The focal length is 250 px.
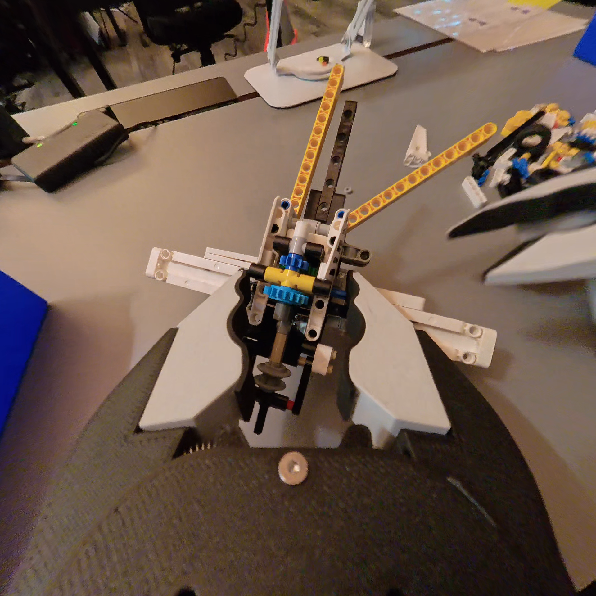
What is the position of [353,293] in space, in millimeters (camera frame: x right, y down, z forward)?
(26, -2, 117)

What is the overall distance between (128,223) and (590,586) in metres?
0.43

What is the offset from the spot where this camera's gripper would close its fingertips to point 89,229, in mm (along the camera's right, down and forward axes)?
(-231, -61, 123)

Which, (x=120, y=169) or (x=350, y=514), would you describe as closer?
(x=350, y=514)

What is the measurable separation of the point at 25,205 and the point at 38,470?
0.31 metres

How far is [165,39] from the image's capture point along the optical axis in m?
1.46

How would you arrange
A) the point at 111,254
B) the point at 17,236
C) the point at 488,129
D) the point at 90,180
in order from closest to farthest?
the point at 488,129 → the point at 111,254 → the point at 17,236 → the point at 90,180

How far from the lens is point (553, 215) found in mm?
147

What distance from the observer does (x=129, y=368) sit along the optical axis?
0.634 feet

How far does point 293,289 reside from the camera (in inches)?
4.88

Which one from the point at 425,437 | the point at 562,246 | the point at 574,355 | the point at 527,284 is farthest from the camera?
the point at 527,284

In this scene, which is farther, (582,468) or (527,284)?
(527,284)

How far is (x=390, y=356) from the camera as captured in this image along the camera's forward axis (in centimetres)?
8.1

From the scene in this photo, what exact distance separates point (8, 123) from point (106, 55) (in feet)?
11.99

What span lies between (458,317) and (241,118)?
1.296ft

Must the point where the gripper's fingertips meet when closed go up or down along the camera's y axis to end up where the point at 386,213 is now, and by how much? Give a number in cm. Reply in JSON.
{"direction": "up", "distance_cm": 7.2}

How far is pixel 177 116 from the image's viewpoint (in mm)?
398

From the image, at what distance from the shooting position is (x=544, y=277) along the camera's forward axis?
0.12 meters

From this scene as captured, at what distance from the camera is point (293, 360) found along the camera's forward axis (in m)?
0.14

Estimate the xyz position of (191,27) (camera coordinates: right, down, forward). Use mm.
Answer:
(-613, -1557, 1441)

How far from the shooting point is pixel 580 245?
10.6cm

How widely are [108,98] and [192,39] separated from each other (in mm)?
1628

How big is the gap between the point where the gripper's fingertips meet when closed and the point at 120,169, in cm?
33.4

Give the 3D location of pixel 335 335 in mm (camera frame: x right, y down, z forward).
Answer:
(29, 29, 195)

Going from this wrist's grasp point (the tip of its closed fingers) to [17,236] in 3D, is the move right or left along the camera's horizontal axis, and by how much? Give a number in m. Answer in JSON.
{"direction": "left", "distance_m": 0.312}
